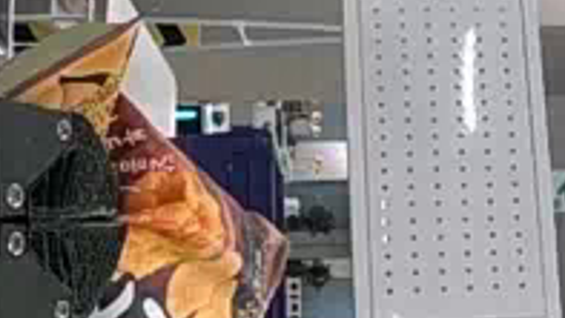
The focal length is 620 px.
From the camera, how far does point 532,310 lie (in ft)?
1.79

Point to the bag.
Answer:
(159, 305)

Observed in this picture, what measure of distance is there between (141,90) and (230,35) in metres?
0.97

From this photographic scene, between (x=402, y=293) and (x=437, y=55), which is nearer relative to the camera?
(x=402, y=293)

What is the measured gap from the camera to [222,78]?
2.94m

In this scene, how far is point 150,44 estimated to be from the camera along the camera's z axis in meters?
1.72

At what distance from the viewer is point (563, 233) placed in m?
3.18

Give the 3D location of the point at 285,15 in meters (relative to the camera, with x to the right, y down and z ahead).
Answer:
(0.016, -0.543, 2.443)

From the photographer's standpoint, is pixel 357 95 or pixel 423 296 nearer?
pixel 423 296

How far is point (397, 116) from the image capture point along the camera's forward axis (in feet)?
1.94

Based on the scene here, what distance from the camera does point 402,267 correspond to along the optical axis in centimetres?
56.1

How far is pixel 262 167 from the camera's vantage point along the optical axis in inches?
56.22

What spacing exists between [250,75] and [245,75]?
0.086ft

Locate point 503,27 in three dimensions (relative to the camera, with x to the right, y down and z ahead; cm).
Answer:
(21.7, -12.9, 60.8)

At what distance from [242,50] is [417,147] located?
2.15 meters

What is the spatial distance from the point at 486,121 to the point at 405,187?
0.10m

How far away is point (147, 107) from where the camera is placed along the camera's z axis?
5.366 ft
